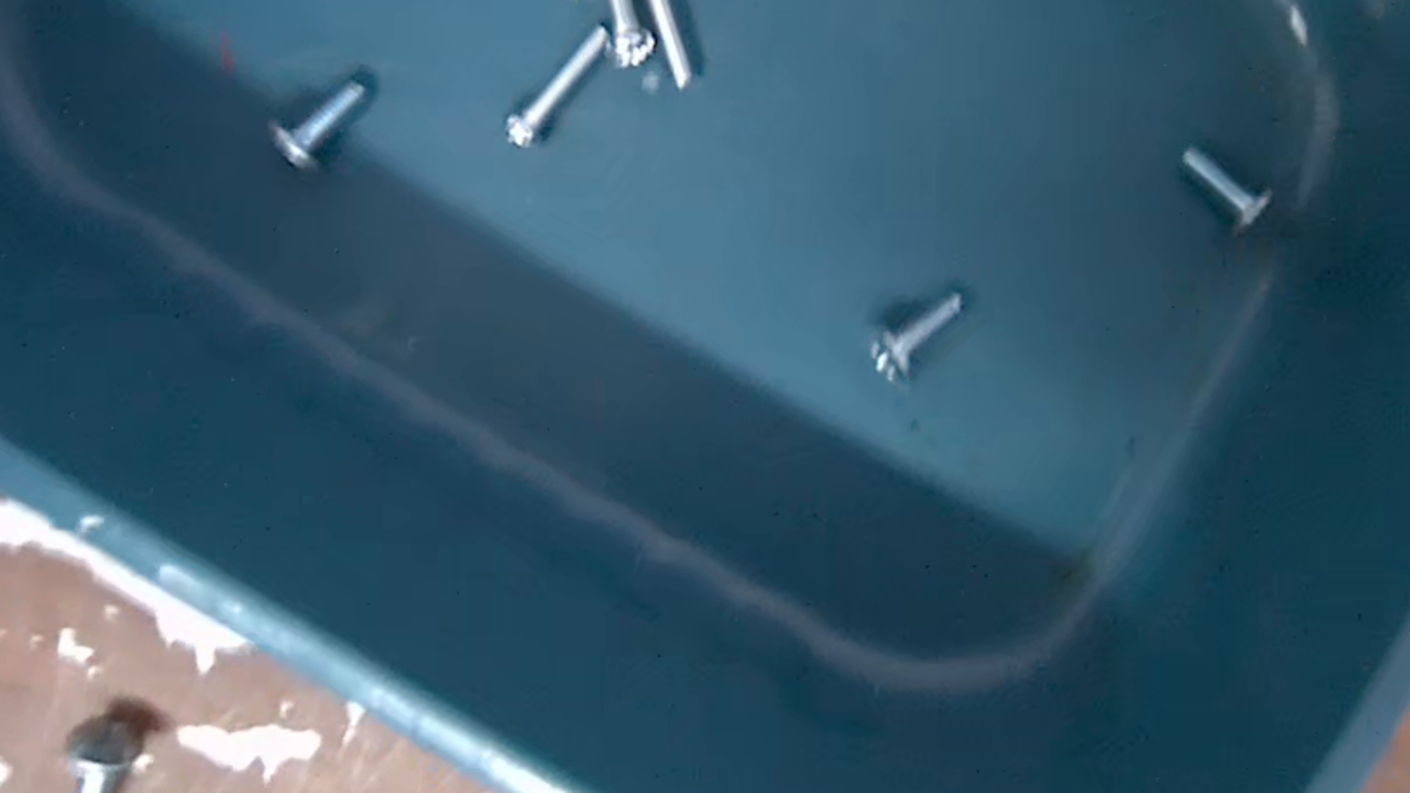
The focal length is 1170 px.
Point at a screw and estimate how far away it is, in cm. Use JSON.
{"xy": [534, 115], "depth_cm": 20.0}
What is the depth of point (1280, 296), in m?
0.200
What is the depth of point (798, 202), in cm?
20.3
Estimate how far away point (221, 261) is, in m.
0.203
